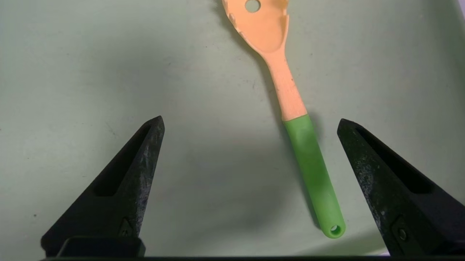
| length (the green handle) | 8 cm |
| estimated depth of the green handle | 14 cm |
